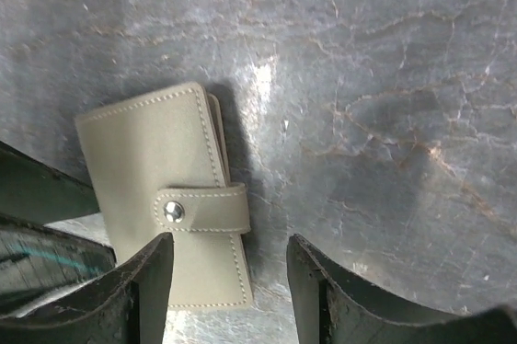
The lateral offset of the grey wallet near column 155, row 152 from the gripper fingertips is 3.2 centimetres to the left.
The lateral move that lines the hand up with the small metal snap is 2.4 centimetres to the left.
